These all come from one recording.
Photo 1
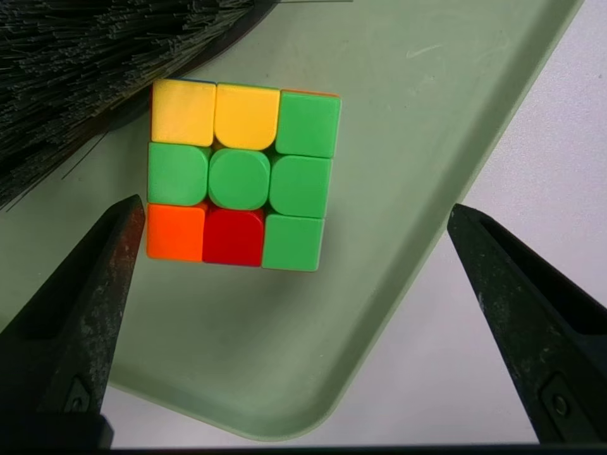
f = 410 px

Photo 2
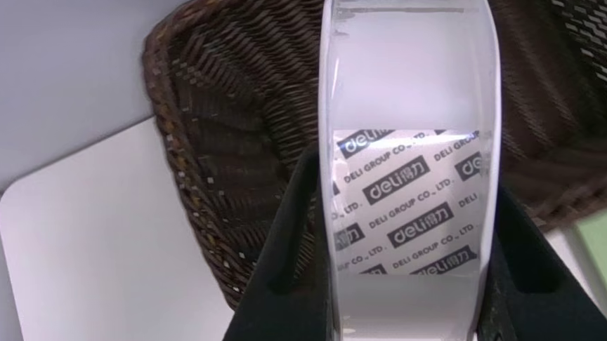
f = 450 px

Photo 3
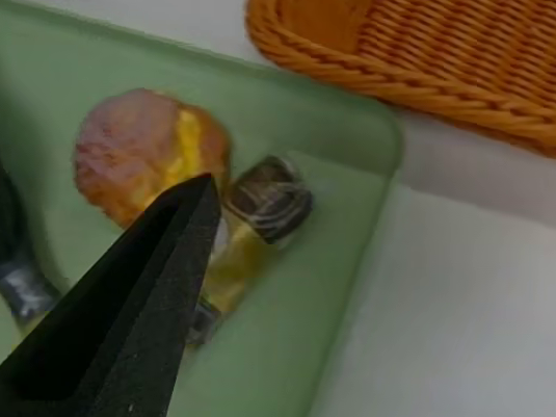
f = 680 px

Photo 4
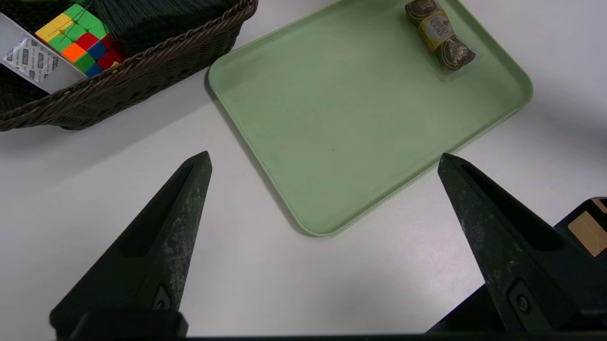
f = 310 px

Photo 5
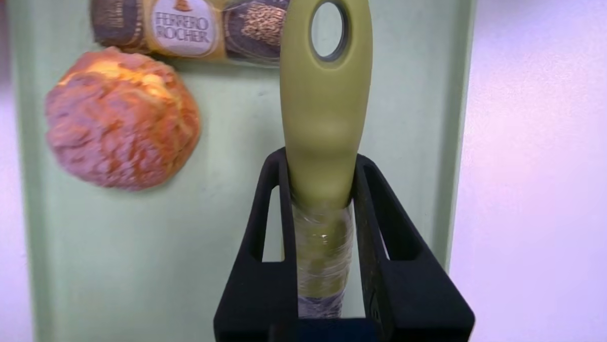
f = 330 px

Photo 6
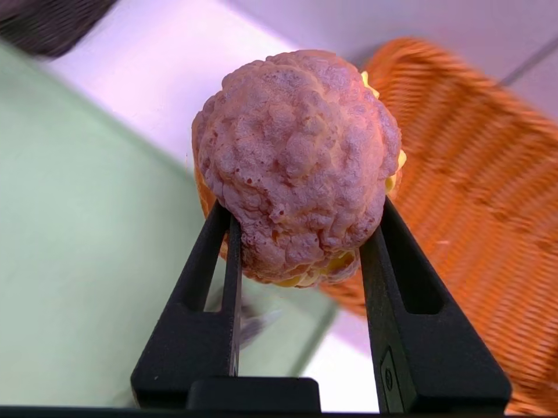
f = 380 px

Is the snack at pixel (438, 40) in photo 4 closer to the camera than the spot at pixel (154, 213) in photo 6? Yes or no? No
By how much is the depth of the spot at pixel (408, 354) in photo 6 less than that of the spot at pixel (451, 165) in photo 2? 2 inches
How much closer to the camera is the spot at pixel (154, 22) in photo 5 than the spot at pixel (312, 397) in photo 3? 7 inches
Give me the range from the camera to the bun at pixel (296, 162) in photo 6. About 3 inches
